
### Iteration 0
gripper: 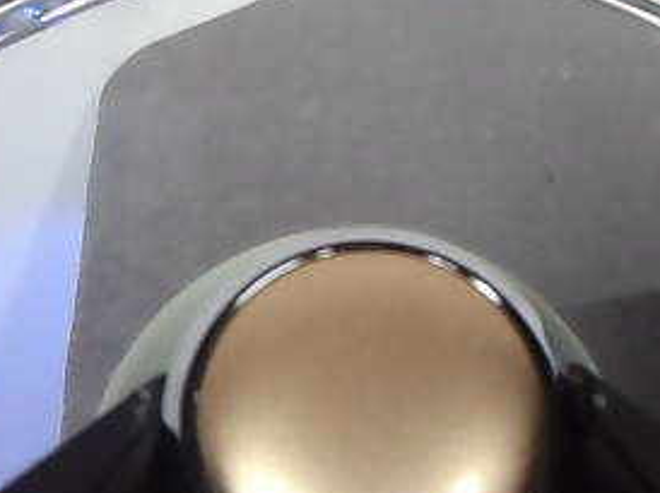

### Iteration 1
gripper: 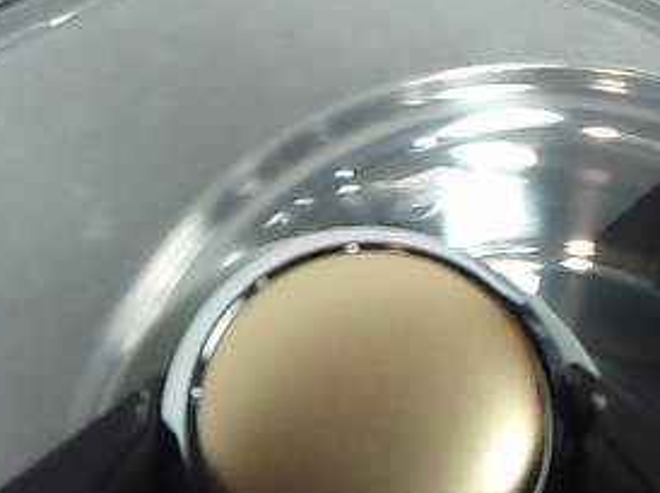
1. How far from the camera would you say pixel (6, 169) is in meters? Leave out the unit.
0.169
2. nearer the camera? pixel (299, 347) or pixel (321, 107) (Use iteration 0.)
pixel (299, 347)
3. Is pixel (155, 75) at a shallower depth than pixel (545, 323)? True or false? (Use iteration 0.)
False
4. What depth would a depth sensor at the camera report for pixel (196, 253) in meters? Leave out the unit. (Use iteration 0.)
0.771
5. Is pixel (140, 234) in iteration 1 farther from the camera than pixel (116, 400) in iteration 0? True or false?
True
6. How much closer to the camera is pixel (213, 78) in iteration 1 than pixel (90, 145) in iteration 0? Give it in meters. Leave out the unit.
0.804
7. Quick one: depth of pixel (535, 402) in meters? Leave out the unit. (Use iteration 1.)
0.108
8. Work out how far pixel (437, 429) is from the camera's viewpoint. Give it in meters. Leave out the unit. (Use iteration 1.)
0.106
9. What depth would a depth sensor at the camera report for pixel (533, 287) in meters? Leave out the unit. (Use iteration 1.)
0.166
